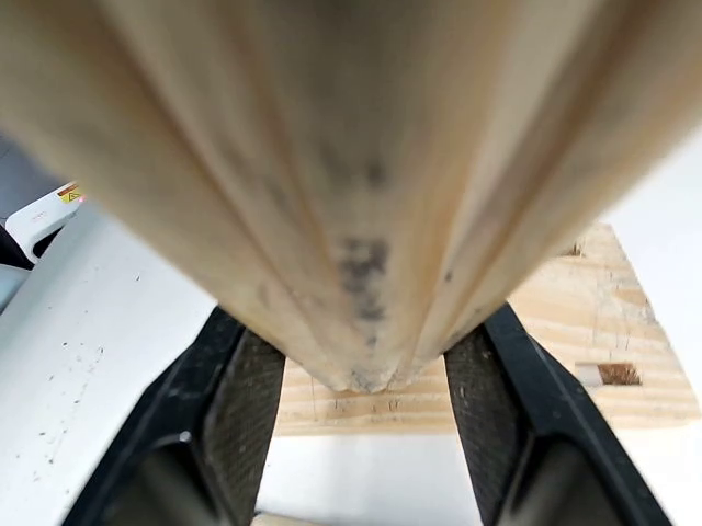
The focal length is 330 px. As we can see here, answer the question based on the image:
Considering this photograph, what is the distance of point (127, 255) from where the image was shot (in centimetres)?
22.8

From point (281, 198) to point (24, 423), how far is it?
0.227m

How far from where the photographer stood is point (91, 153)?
3.8 centimetres

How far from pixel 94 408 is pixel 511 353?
0.214 metres

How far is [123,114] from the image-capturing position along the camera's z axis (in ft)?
0.122

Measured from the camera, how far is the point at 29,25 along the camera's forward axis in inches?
1.32

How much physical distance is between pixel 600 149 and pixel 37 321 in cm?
27.9

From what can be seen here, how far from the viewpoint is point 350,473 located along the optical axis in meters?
0.162

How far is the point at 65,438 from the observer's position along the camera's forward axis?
0.170 metres

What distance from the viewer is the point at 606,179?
0.046m

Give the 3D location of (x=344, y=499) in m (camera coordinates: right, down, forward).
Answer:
(-0.006, 0.106, 0.157)

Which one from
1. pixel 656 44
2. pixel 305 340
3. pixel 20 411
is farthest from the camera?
pixel 20 411

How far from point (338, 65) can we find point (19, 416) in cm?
24.6

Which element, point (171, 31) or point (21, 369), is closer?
point (171, 31)

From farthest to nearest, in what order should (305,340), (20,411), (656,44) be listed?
(20,411), (305,340), (656,44)

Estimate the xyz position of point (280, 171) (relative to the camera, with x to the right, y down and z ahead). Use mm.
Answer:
(-10, -13, 42)

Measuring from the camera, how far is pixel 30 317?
20.2 centimetres

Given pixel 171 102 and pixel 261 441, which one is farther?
pixel 261 441

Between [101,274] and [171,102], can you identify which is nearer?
[171,102]

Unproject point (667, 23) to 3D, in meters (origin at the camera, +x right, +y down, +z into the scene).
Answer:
(0.032, -0.026, 0.033)

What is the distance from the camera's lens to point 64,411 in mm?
177

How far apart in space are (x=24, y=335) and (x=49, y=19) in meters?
0.242
